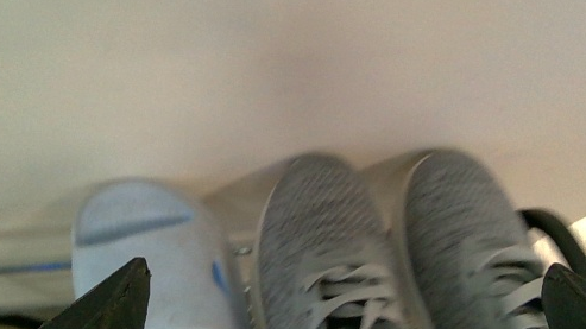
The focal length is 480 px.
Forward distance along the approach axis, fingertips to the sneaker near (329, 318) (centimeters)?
9.3 cm
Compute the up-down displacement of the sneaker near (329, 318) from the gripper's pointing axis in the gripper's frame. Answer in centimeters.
down by 11.5 cm
